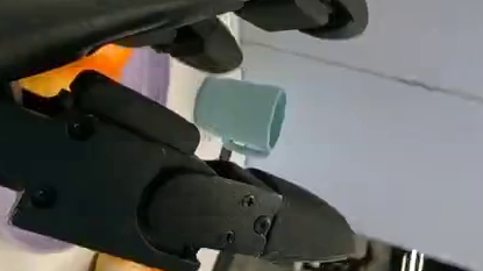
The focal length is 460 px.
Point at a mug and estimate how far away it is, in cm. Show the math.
Pixel: (238, 116)
Endpoints: (195, 109), (282, 123)
Apparent size = √((282 − 195)² + (123 − 109)²) = 88 px
Physical size ≈ 10.5 cm
Distance = focal length × physical size / apparent size = 460 × 10.5 / 88 = 54.9 cm
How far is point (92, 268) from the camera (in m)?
0.400
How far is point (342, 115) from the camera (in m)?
0.644
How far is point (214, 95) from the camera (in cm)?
52.8
